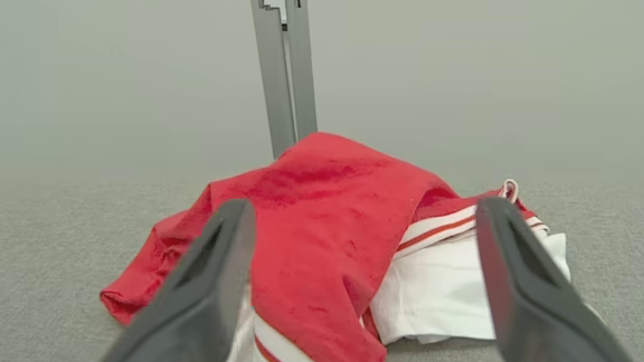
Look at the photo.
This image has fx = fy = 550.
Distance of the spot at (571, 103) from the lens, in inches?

29.5 inches

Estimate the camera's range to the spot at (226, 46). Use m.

0.800 metres

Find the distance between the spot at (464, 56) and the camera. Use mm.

746 millimetres

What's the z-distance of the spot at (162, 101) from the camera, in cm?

85.7 centimetres

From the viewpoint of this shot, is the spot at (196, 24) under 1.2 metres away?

yes

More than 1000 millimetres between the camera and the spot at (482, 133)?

no

